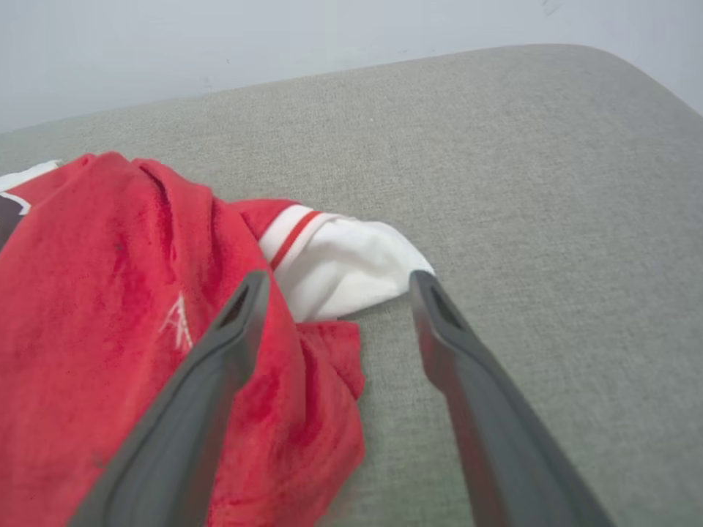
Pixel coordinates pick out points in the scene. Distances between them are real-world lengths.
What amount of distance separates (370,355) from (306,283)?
4.5 centimetres

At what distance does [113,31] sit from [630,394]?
62.4 centimetres

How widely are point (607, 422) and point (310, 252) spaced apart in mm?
141

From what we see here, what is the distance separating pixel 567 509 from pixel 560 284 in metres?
0.151

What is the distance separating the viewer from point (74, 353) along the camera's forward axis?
0.118m

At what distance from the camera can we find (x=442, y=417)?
15.1 centimetres

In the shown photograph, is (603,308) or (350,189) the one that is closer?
(603,308)

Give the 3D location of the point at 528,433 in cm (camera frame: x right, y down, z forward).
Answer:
(3.1, 3.0, 6.4)

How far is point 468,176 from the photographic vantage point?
0.235 m

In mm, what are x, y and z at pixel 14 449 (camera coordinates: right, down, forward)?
(-111, 62, 109)

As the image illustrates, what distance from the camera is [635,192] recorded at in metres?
0.221

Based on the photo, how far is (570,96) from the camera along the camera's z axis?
0.952 feet

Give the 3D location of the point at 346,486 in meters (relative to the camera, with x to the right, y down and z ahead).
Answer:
(-0.002, 0.087, 0.140)

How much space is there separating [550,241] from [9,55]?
669mm

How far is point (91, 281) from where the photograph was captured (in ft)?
0.409

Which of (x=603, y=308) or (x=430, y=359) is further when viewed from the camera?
(x=603, y=308)

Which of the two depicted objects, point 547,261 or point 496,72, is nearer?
point 547,261

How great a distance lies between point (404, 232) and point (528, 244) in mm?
68

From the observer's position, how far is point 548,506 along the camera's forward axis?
0.181ft

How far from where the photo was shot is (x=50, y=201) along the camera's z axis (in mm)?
129

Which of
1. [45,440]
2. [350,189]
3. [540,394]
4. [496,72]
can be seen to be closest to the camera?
[45,440]

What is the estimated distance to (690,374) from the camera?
155 mm

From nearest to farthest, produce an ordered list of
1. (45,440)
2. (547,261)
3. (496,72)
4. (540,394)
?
(45,440) → (540,394) → (547,261) → (496,72)
